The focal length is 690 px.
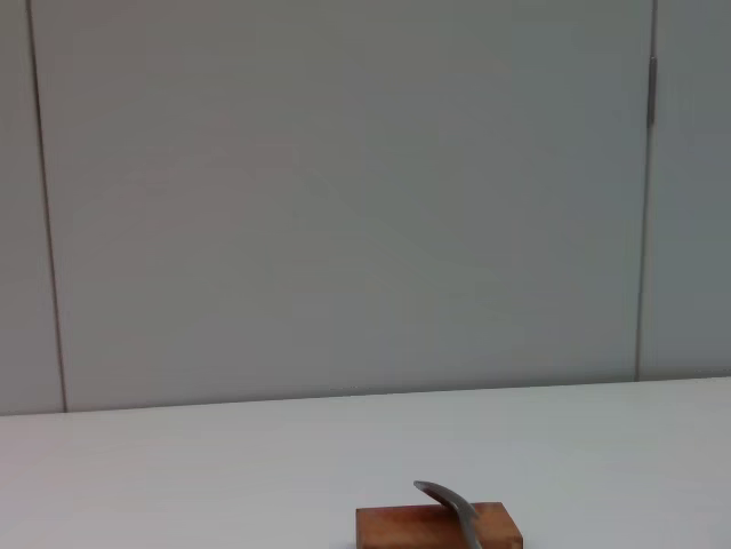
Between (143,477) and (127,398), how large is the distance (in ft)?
0.379

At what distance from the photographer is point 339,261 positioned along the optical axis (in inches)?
18.43

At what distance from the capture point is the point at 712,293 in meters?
0.508

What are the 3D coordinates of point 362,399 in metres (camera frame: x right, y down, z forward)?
(0.003, 0.083, 0.474)

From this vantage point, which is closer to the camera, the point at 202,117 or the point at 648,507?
the point at 648,507

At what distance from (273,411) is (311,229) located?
0.122 metres

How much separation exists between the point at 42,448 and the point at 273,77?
26.0 cm

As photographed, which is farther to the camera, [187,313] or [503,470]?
[187,313]

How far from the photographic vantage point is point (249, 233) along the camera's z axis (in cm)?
45.7

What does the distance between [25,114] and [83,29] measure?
0.062m

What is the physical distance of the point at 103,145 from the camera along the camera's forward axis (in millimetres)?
434

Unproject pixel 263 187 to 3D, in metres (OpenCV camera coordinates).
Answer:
(-0.062, -0.059, 0.452)

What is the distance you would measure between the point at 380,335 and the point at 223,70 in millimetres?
202

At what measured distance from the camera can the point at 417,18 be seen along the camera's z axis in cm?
44.6

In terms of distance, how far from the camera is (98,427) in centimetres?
43.5

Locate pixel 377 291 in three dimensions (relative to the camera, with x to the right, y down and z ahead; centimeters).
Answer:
(1.3, 0.9, 47.5)

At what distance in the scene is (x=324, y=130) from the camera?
45.1 centimetres

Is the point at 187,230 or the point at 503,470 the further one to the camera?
the point at 187,230

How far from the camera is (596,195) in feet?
1.590

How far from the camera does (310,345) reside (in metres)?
0.476

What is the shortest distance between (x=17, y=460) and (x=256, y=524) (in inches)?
6.39
